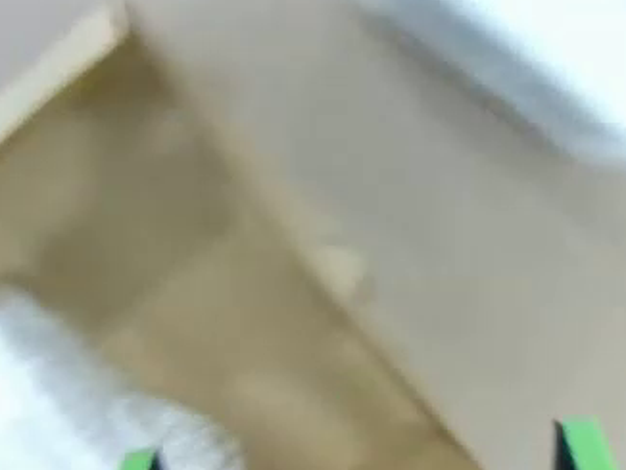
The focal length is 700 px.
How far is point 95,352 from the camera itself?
31.0 cm

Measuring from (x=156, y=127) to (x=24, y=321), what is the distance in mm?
105

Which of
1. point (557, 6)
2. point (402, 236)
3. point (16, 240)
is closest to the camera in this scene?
point (557, 6)

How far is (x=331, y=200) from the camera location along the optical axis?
32.2 cm

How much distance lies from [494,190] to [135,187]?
0.17m

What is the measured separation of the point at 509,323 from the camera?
34.1 cm

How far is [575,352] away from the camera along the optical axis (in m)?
0.35

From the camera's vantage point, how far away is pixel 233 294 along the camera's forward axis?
12.61 inches

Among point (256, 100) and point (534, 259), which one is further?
point (534, 259)

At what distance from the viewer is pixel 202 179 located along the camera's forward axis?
313mm

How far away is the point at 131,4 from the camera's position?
30.0 centimetres

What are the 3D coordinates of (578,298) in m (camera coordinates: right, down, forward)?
(0.138, 0.033, 0.345)

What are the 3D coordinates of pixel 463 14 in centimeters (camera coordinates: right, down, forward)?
(5.6, -8.4, 25.1)

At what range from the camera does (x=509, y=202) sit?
1.095 feet

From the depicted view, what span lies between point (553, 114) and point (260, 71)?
132 millimetres

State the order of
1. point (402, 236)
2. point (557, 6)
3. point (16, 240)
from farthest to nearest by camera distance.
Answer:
point (402, 236) > point (16, 240) > point (557, 6)

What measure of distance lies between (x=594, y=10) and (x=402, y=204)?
12.8cm

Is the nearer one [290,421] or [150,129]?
[150,129]

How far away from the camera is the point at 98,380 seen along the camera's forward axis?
0.28 metres

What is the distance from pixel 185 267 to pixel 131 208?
3.7cm

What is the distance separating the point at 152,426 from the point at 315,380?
9.1 cm

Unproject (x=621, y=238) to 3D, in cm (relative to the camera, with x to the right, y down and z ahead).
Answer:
(16.2, 0.1, 34.4)
